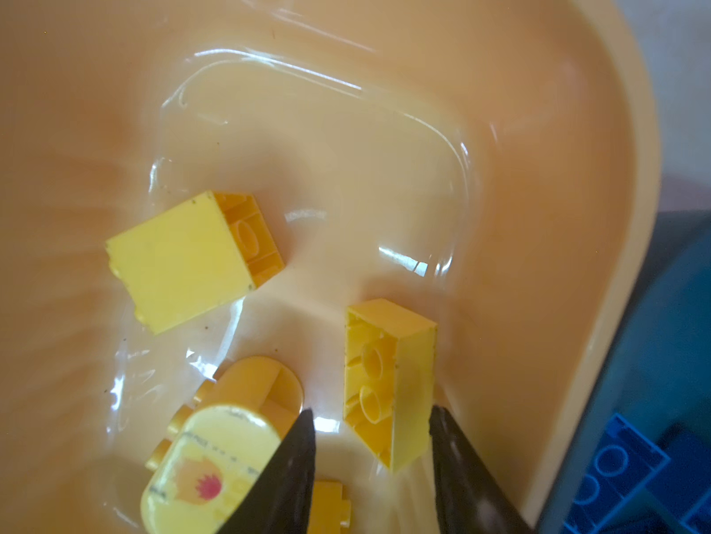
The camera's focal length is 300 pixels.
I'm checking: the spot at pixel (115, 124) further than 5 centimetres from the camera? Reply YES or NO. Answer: YES.
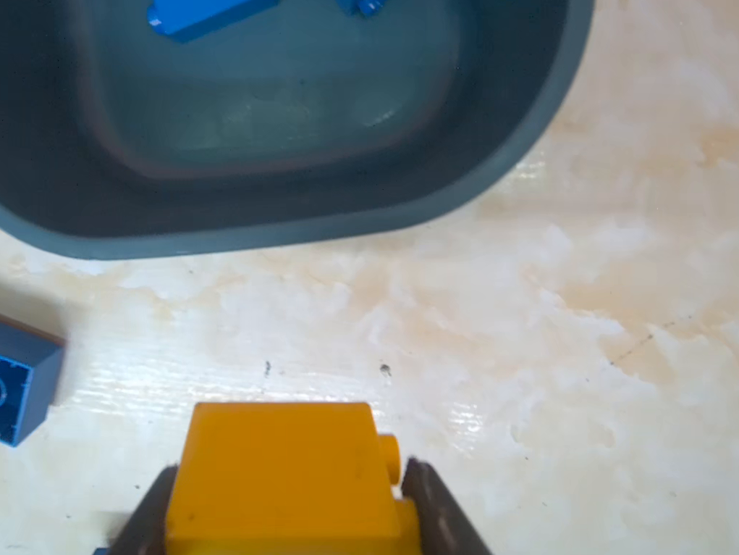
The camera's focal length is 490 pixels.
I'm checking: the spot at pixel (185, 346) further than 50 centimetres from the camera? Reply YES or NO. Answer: NO.
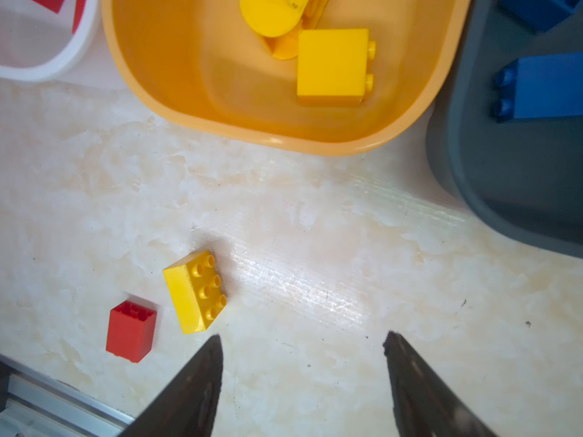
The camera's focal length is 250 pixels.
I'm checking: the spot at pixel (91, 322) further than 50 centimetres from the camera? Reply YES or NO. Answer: NO.
